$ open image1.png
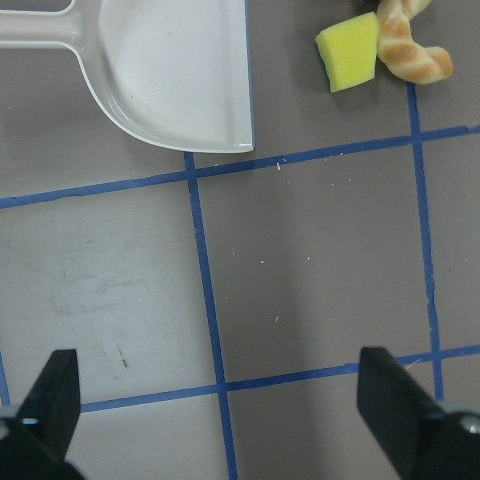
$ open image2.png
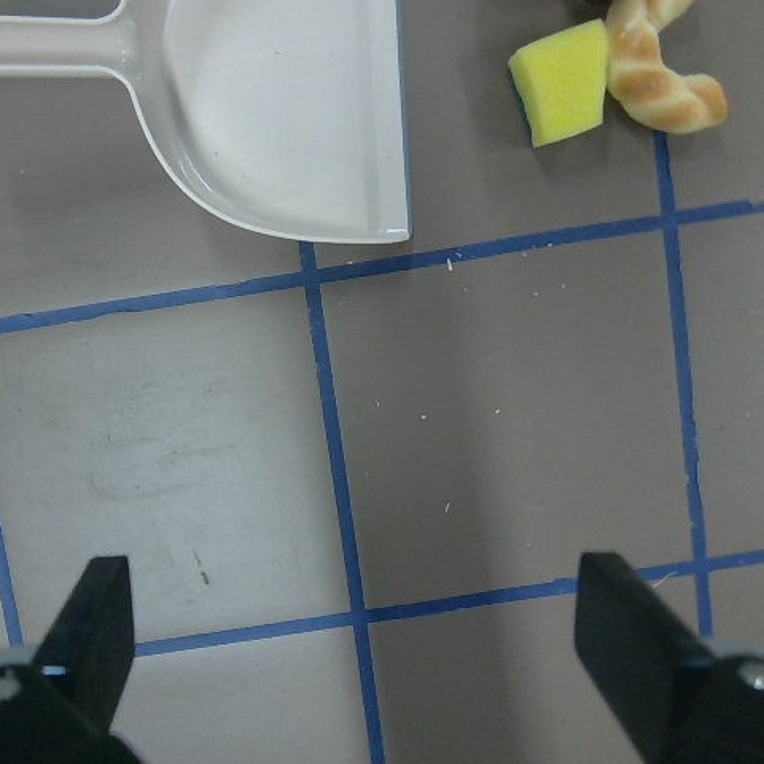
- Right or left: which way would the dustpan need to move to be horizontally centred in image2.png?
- Right
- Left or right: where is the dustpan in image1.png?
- Left
